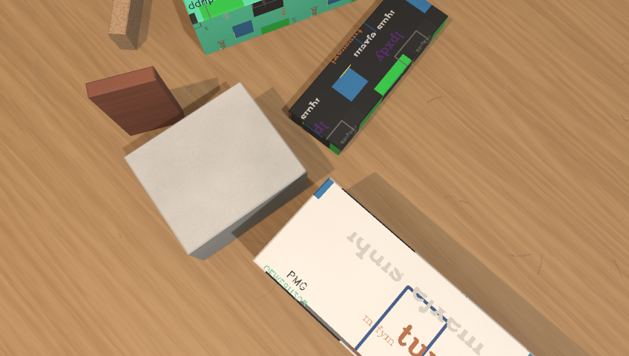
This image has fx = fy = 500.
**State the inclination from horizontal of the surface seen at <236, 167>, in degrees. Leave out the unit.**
0

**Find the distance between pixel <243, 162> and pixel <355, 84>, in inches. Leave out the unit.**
3.4

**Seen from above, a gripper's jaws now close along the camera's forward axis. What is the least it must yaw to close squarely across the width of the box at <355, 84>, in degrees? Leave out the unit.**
52

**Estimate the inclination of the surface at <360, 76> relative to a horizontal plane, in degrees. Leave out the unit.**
0

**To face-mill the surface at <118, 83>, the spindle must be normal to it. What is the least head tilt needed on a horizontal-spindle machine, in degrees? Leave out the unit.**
89

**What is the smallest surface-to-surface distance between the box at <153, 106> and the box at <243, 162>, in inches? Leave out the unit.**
0.6

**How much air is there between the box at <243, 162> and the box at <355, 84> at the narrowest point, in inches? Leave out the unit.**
0.6

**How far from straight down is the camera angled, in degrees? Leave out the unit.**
14

